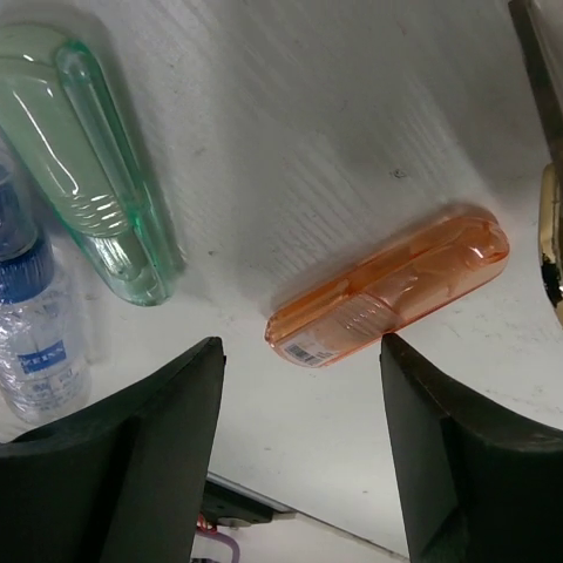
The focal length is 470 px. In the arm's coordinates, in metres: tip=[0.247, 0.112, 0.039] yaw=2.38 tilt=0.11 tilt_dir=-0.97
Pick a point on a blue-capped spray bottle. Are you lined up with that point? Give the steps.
Blue-capped spray bottle: pixel (11, 293)
Going straight down, the gripper lands at: (302, 337)
Gap right in the image: about -0.081 m
Gap up in the image: about 0.027 m
Image right, in the arm's axes = (cos(yaw), sin(yaw)) = (cos(2.38), sin(2.38)) = (-0.724, 0.690)
Image up, in the arm's axes = (-sin(yaw), cos(yaw)) = (-0.690, -0.724)
Move = gap right * image right + gap up * image up = -0.081 * (-0.724, 0.690) + 0.027 * (-0.690, -0.724) = (0.040, -0.075) m
Target = tip + move = (0.247, 0.112) + (0.040, -0.075) = (0.287, 0.037) m
Length of the move = sqrt(0.040^2 + (-0.075)^2) = 0.085 m
Lined up (within 0.02 m)? 0.085 >= 0.02, so no
